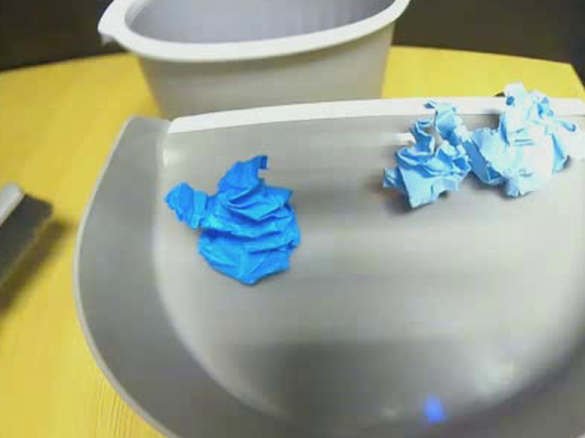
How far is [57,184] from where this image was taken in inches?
21.11

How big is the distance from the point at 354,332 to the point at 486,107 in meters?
0.108

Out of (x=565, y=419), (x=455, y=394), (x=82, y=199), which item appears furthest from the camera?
(x=82, y=199)

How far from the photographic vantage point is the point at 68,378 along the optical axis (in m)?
0.380

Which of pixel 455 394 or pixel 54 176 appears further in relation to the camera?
pixel 54 176

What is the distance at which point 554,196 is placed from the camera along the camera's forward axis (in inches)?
6.08

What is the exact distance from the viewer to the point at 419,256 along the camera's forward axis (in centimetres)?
16.1

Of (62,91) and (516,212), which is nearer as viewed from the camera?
(516,212)

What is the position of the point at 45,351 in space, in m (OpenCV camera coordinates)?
(-0.246, 0.136, 0.397)

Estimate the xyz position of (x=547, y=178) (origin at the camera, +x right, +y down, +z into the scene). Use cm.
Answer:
(9.3, -1.9, 15.6)

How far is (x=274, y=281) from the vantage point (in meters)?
0.168

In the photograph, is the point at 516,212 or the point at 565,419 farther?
the point at 516,212

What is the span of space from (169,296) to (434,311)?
0.095 metres

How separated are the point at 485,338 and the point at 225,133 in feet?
0.430

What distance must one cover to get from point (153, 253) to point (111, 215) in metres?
0.024

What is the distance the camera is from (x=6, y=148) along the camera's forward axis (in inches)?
23.85

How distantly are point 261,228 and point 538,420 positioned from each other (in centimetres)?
11.7

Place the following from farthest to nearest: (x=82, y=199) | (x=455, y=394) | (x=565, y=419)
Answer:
(x=82, y=199)
(x=455, y=394)
(x=565, y=419)

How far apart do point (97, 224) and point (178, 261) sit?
0.119ft

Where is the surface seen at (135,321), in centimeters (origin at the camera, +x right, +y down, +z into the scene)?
(-5.3, 3.7, 14.6)

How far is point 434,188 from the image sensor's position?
6.45 inches

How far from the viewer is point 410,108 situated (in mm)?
172

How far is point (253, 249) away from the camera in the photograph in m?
0.170
